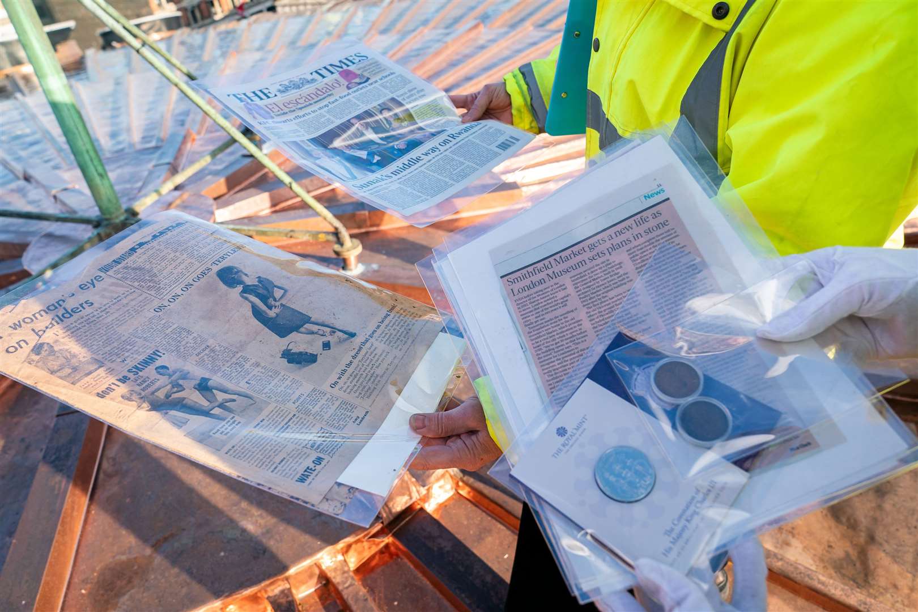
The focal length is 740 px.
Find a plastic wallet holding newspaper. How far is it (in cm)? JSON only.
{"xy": [377, 130], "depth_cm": 80.3}
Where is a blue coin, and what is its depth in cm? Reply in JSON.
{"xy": [624, 474], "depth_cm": 46.5}
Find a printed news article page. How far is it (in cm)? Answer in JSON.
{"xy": [635, 298], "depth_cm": 51.2}
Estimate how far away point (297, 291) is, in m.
0.691
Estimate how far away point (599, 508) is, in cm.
46.0
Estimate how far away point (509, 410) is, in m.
0.520
